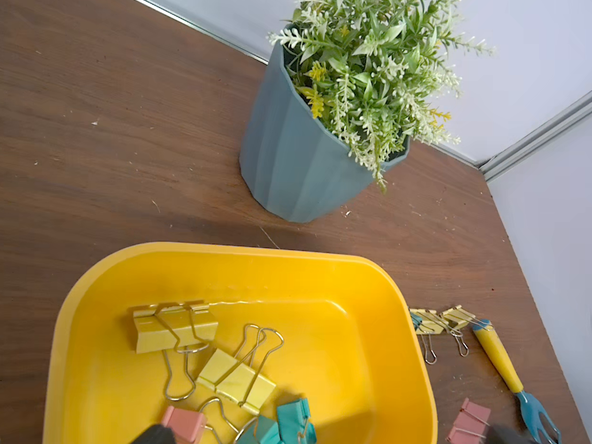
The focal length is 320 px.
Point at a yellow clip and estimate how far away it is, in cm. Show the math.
Position in the image: (227, 376)
Edge pixels: (227, 398), (267, 328)
Size in pixels = √((267 − 227)² + (398 − 328)²) = 81 px
Actual size ≈ 5.9 cm
Depth = focal length × actual size / size in pixels = 320 × 5.9 / 81 = 23.3 cm
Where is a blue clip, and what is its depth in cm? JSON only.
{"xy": [297, 432], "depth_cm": 23.7}
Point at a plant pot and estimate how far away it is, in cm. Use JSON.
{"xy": [304, 175], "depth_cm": 26.6}
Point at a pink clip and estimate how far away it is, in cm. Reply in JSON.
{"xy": [186, 422], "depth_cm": 20.2}
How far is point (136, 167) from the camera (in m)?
0.268
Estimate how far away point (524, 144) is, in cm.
65.9
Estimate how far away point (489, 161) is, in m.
0.710
